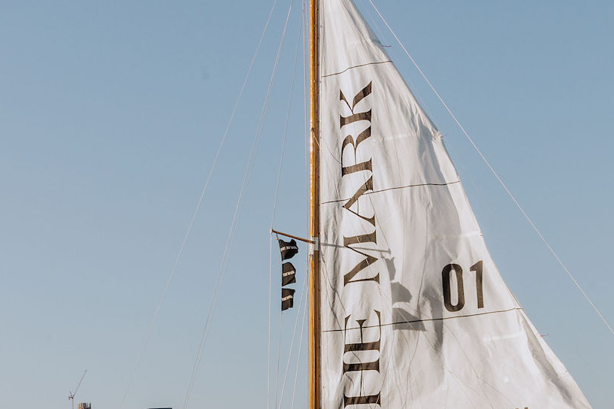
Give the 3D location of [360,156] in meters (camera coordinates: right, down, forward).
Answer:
(1.37, -1.22, 28.95)

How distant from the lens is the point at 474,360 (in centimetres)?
2659

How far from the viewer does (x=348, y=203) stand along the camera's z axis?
29079 mm

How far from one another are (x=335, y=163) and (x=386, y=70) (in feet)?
9.05

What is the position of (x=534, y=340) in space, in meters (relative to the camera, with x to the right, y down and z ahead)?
(5.26, 3.15, 25.87)

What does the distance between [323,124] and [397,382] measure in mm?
7083

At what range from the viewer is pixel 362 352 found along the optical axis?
92.3 ft

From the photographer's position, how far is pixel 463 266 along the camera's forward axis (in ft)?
89.2

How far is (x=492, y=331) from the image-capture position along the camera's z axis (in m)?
26.5

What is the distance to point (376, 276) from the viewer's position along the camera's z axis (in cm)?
2815

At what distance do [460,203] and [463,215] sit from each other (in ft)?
1.00

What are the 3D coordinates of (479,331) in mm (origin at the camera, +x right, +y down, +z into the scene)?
(4081, 3001, 26683)

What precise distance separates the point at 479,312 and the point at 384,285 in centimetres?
256

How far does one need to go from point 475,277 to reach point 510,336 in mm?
1719

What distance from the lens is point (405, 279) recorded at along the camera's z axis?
2773cm

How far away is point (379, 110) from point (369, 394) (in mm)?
7084

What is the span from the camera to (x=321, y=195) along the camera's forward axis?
29.8 metres

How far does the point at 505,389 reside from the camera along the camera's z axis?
2605cm
